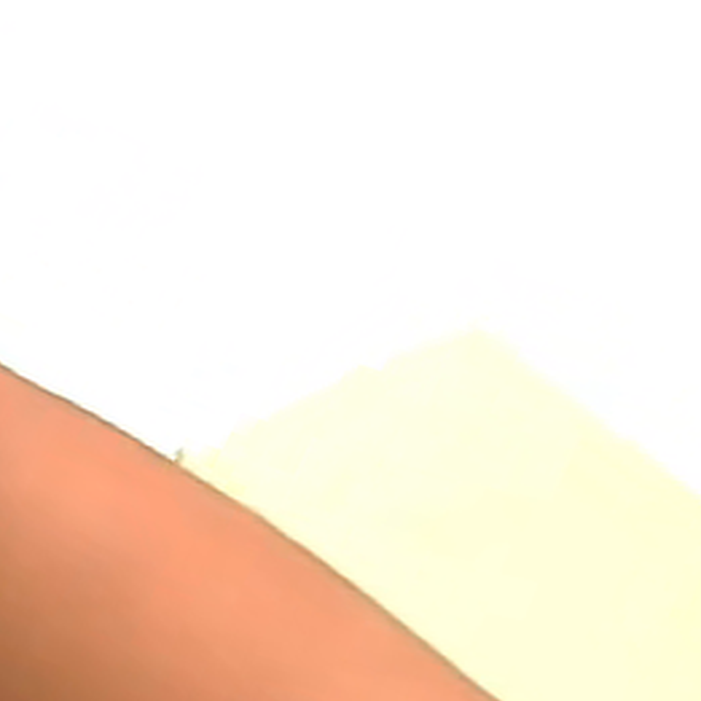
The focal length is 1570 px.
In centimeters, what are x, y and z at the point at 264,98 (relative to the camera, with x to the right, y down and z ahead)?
(-6.9, -20.2, 126.9)

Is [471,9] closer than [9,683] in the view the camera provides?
No

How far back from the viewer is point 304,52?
1.239 m

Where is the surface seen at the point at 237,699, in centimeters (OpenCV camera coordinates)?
(-1.9, 6.0, 26.8)

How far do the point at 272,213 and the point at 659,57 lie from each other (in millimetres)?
351

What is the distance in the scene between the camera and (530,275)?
1293 mm

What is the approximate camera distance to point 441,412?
0.732 metres

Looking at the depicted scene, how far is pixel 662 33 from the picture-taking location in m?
1.152

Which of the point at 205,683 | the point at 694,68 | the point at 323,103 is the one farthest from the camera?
the point at 323,103

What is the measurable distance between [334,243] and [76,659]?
1.066 metres

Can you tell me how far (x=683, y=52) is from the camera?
1139mm

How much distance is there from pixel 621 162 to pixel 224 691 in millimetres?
999

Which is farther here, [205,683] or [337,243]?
[337,243]

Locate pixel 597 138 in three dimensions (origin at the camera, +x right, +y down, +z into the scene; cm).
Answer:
(19.1, -16.4, 121.7)

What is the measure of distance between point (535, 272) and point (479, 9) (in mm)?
223

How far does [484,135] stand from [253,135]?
0.190m

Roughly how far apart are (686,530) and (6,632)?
44.1cm

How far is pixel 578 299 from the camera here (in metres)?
1.291

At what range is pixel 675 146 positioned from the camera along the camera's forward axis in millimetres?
1182

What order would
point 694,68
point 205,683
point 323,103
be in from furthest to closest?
point 323,103 > point 694,68 > point 205,683

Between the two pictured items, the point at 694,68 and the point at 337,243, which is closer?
the point at 694,68

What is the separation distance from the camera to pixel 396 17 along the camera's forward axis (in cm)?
120.8

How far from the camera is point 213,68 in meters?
1.261
